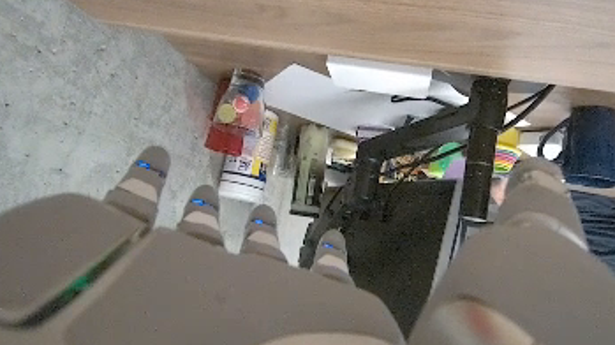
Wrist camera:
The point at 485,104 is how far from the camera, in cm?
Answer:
Approximately 46.9 centimetres.
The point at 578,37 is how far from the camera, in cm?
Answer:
Approximately 32.3 centimetres.
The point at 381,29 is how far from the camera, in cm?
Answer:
Approximately 38.8 centimetres.
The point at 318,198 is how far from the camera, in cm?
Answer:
Approximately 96.0 centimetres.
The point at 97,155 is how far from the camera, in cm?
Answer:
Approximately 60.6 centimetres.
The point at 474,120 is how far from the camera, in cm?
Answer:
Approximately 47.4 centimetres.
